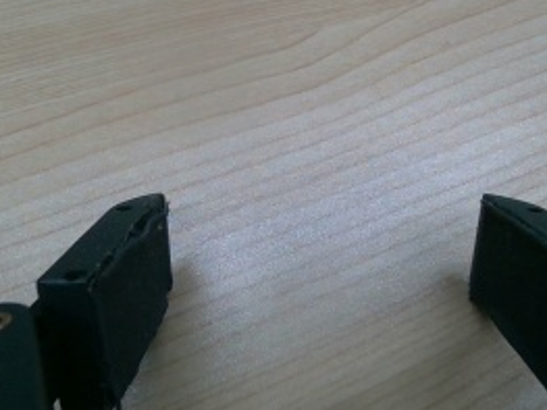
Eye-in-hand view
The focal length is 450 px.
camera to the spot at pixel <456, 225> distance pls 11.2 centimetres
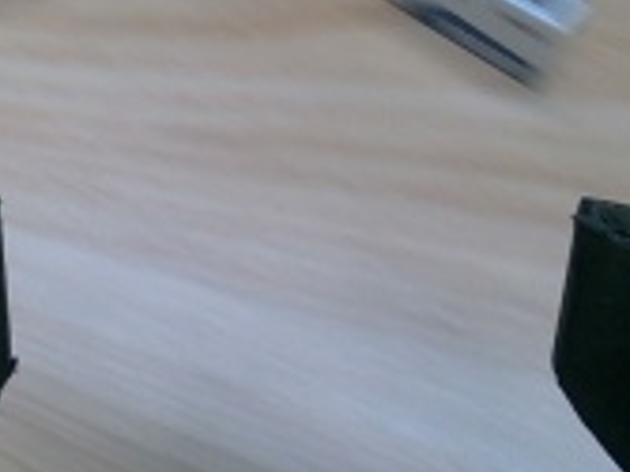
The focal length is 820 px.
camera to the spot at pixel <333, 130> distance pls 16.3 centimetres
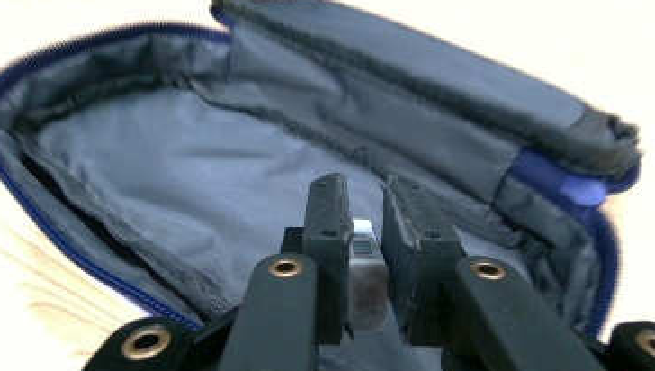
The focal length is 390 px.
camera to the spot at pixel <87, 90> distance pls 18.2 centimetres
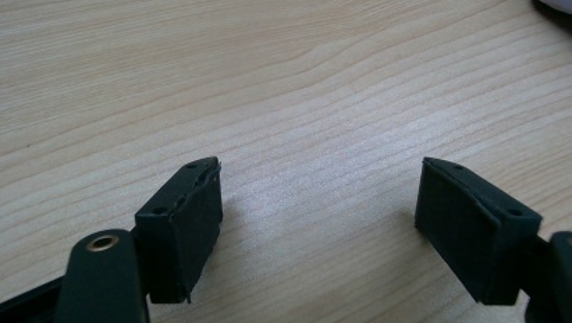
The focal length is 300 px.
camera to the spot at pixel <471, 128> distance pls 12.3 centimetres
